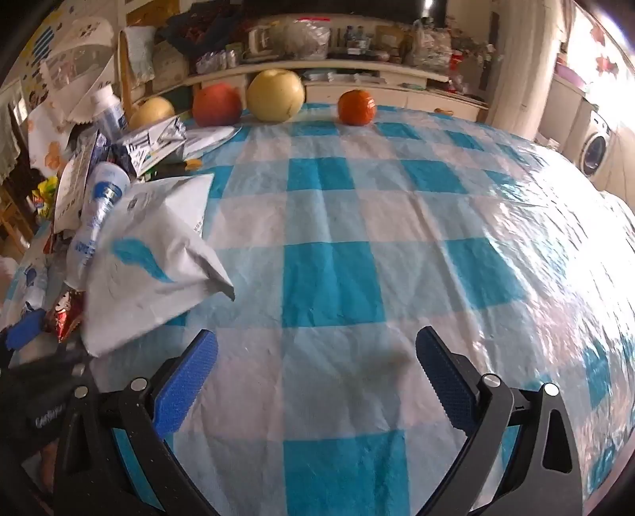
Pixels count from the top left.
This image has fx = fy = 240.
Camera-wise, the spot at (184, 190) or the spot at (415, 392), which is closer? the spot at (415, 392)
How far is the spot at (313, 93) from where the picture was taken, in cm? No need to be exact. 104 cm
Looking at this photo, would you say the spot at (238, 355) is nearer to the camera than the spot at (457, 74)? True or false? true
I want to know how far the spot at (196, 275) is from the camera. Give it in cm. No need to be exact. 11 cm
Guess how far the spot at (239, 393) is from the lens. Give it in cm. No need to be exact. 10 cm
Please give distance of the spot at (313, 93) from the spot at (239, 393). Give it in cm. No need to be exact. 133 cm
